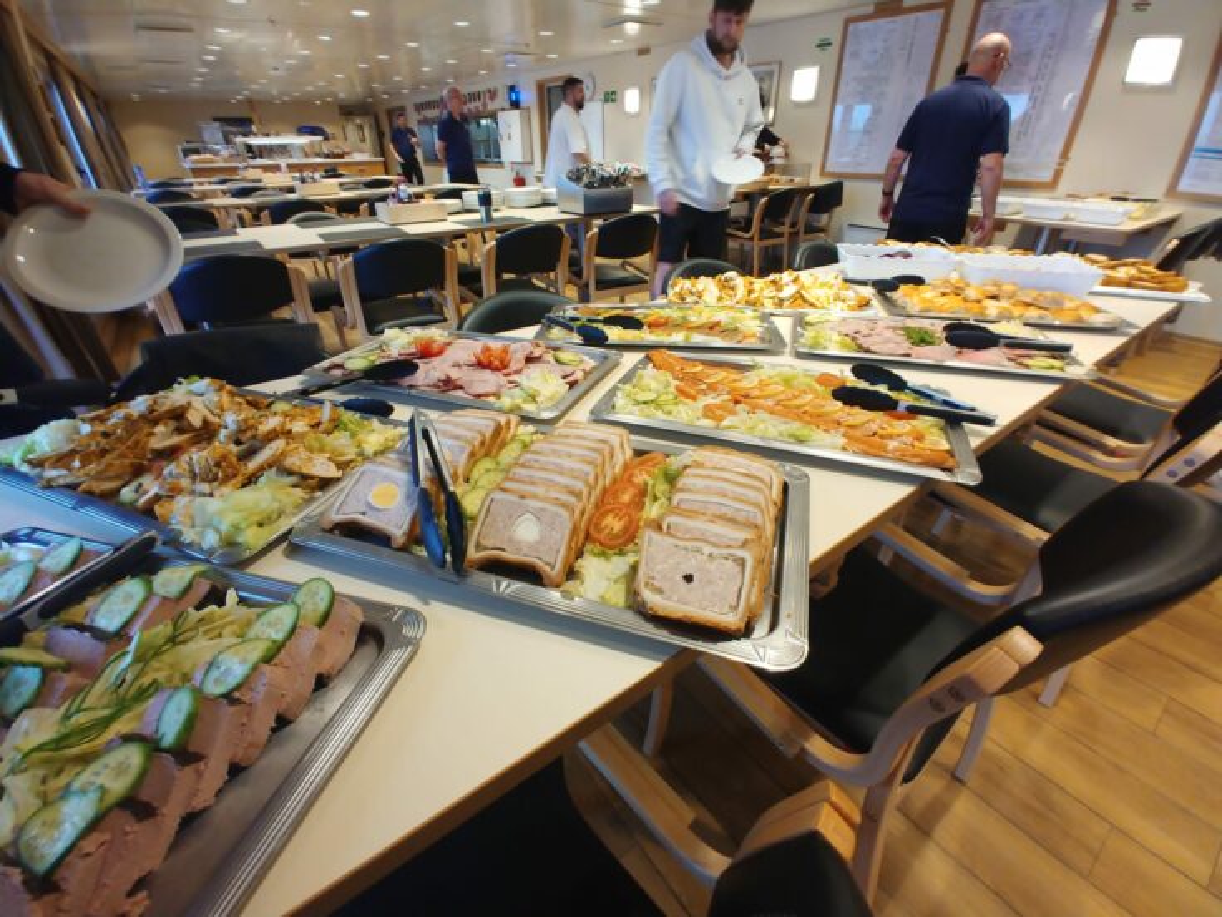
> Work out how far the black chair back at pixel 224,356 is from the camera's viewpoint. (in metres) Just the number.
1.24
